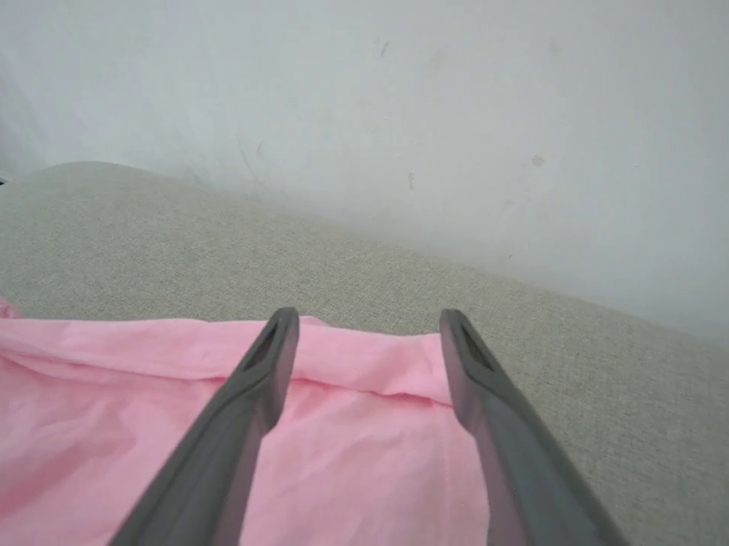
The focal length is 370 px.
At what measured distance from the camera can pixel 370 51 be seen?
370mm

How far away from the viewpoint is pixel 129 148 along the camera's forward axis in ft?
2.315

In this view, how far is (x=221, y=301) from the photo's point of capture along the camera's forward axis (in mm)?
272

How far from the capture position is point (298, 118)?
0.463m

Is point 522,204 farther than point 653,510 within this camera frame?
Yes

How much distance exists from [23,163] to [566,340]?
1343 mm

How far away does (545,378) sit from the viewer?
0.603 ft

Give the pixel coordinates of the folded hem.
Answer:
(357,363)

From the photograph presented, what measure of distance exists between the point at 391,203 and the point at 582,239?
21.0 cm

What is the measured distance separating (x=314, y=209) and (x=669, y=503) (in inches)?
18.88

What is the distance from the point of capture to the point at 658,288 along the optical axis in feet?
1.110

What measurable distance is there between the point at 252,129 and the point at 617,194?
1.417ft

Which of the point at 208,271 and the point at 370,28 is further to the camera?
the point at 370,28

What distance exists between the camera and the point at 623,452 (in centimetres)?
14.7

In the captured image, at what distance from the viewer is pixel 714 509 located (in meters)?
0.124

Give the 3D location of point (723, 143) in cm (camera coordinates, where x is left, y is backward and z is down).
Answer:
(-26.1, -26.2, -9.5)

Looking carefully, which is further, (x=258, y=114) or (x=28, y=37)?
(x=28, y=37)

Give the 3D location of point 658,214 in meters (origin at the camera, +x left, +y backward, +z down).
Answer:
(-0.250, -0.309, -0.050)

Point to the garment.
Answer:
(38, 424)
